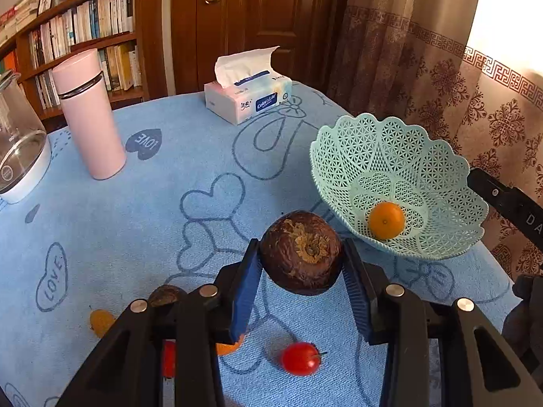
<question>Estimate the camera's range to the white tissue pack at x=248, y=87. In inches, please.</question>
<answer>approximately 13.7 in</answer>
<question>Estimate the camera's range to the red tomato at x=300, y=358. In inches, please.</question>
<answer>approximately 5.3 in</answer>
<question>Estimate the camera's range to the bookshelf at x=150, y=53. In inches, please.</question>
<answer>approximately 30.2 in</answer>
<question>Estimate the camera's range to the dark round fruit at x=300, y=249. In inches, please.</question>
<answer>approximately 4.2 in</answer>
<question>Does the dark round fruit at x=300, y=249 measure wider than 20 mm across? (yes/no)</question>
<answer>yes</answer>
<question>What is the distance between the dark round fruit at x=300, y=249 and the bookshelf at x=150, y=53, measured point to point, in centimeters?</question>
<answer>approximately 108.4 cm</answer>
